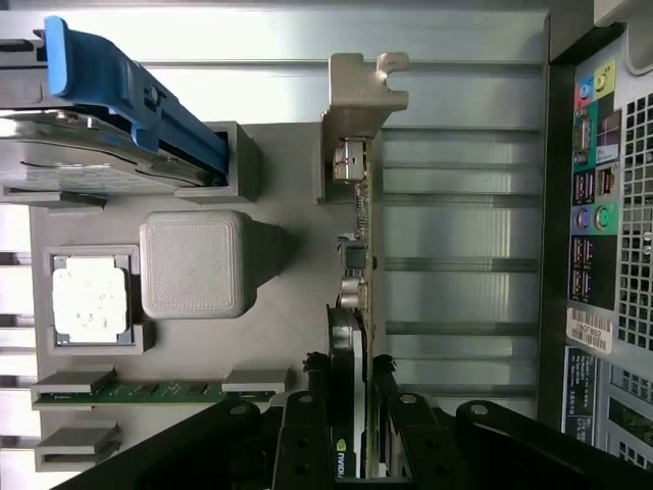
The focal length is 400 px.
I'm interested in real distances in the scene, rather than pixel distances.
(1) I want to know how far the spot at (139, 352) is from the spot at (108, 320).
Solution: approx. 26 millimeters
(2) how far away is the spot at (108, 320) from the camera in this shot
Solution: approx. 233 millimeters
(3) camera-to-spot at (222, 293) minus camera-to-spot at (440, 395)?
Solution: approx. -147 millimeters
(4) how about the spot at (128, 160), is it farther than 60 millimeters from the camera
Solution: yes
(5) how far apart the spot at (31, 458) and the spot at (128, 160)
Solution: approx. 244 millimeters
